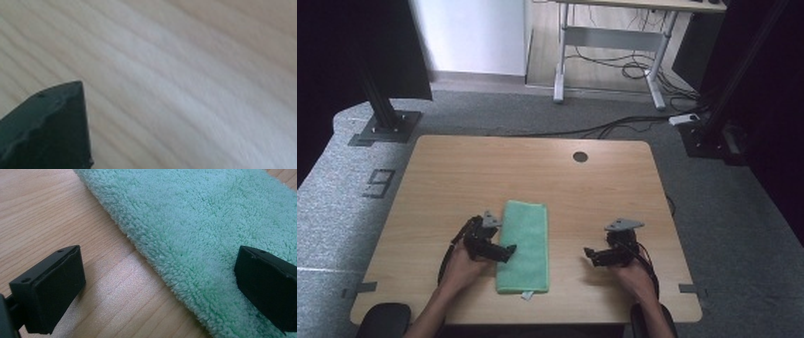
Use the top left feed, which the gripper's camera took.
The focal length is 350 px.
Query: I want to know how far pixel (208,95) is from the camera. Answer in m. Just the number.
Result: 0.121
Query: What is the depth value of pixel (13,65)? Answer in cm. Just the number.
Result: 14.3
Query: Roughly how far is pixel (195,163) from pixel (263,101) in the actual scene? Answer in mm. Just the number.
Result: 31
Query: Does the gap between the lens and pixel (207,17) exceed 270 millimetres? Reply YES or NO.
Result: NO
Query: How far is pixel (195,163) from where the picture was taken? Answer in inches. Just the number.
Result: 4.4
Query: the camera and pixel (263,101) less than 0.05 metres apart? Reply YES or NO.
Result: NO
